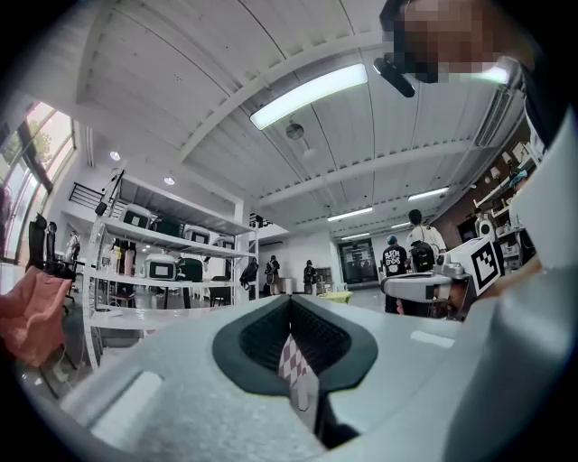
When you look at this photo, can you tell me which of the two, the spot at pixel column 320, row 212 or the spot at pixel column 319, row 233, is positioned farther away from the camera that took it?
Answer:
the spot at pixel column 319, row 233
Looking at this photo, what's the depth of the spot at pixel column 354, row 285?
Answer:
563 cm
Please tell me the depth of the spot at pixel column 360, row 188 as seen from the camera.
Answer:
305 cm
What's the z-distance of the spot at pixel column 231, row 178 from the camera?
Answer:
254 cm
Taking 100 cm as the threshold, is the spot at pixel column 221, row 228 beyond it from the camera? Return a boolean.
Answer:
true
Please determine how far apart the spot at pixel column 360, row 188 and the spot at pixel column 221, row 228 are.
Answer:
319 cm
